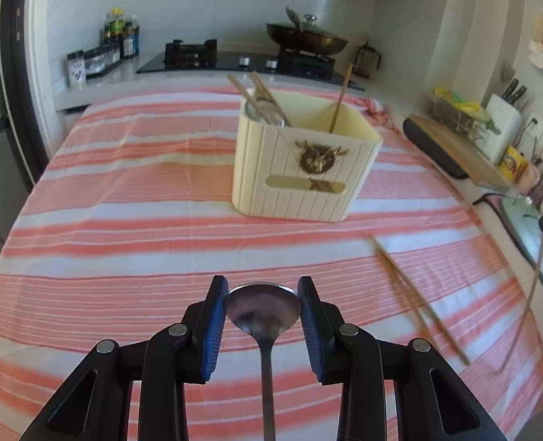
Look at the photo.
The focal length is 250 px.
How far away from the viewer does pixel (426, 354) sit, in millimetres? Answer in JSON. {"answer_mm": 57}
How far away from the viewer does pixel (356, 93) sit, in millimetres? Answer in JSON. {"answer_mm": 677}
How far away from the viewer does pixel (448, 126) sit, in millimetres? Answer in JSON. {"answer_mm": 688}
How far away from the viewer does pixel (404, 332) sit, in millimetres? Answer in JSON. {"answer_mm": 222}
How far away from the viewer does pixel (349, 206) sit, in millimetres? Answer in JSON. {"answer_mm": 302}
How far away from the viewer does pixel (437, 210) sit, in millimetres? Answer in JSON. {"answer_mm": 393}
